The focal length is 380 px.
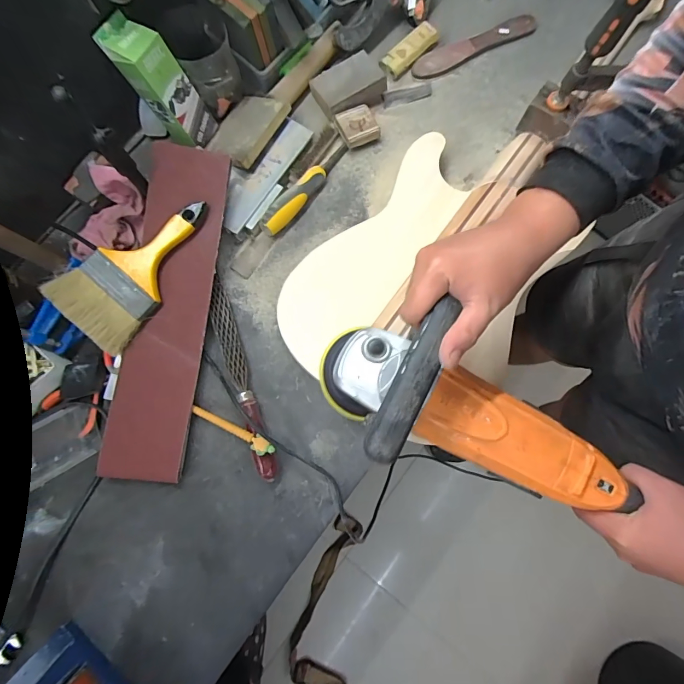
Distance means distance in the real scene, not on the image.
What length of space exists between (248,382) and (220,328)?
0.084 metres

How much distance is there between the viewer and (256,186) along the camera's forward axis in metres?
0.565

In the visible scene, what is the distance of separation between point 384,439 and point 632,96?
0.337 metres

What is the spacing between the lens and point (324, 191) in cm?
59.1

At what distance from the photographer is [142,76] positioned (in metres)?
0.477

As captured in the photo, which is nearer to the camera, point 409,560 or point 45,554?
point 45,554

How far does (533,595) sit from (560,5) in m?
1.520

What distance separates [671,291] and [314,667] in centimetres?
135.1

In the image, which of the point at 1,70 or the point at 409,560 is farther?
the point at 409,560

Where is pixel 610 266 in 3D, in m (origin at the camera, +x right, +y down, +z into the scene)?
(0.364, -0.102, 0.521)

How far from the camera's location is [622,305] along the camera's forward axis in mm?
493

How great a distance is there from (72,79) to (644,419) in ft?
2.723

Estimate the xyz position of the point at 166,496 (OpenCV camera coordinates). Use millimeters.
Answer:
(-234, 205, 511)

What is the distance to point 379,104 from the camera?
24.26 inches

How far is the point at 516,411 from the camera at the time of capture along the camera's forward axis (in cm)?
38.0

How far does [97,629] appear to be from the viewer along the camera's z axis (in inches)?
18.98

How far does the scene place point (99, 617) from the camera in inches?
19.13

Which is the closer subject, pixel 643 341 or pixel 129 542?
pixel 643 341

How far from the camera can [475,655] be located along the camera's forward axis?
1.158 meters

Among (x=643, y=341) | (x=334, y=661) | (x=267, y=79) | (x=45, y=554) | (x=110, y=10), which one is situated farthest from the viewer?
(x=334, y=661)

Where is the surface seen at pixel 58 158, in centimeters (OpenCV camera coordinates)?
(-37.3, -24.2, 50.6)

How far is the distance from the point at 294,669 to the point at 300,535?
94.9 cm

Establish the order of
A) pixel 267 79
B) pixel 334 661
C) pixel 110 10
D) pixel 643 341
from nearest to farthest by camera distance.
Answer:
pixel 643 341 < pixel 110 10 < pixel 267 79 < pixel 334 661
